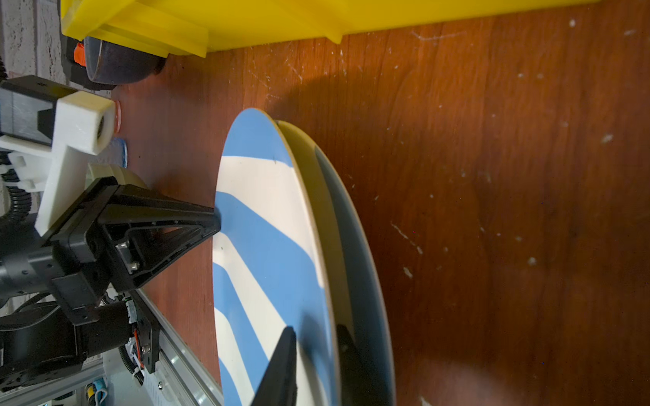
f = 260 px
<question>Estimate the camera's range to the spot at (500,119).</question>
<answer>99 mm.</answer>
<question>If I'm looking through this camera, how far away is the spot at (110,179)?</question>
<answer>224 mm.</answer>
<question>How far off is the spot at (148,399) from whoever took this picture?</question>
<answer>393 mm.</answer>
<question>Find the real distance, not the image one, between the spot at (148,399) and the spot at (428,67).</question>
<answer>538 mm.</answer>
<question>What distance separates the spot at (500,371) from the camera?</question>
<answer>103 mm.</answer>
